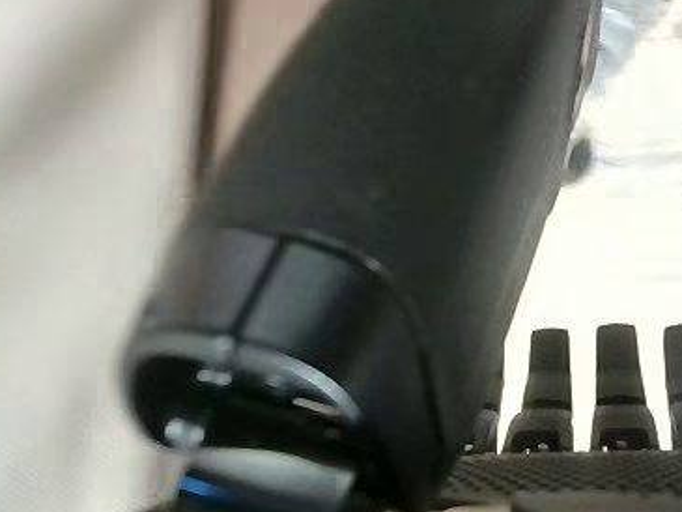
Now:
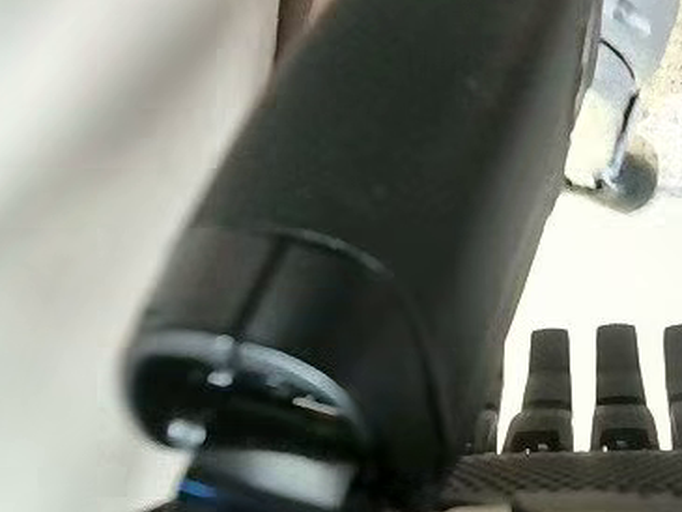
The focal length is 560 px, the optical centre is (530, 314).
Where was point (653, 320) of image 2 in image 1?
[603, 288]
